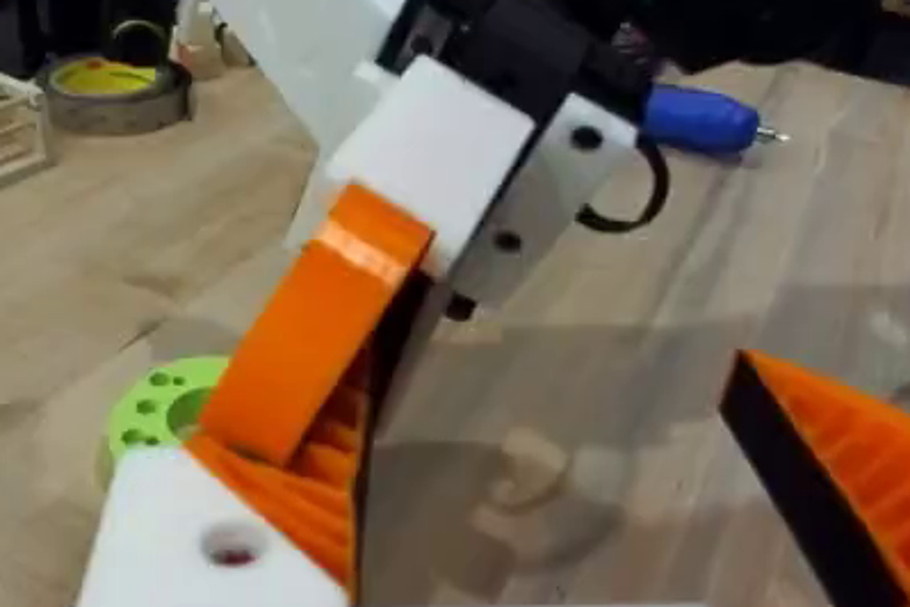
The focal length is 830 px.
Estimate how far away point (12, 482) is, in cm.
36.0
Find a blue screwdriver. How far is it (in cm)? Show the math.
Position in the image: (699, 119)
Edges: (711, 154), (722, 93)
Size in the image = sqrt((722 - 711)^2 + (154 - 93)^2) = 62 px
Real size ≈ 4.6 cm
Depth = focal length * real size / size in the image = 830 * 4.6 / 62 = 61.6 cm
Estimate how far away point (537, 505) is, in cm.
37.0
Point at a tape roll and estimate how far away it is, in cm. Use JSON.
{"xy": [110, 96], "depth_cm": 62.0}
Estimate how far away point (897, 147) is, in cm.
70.3
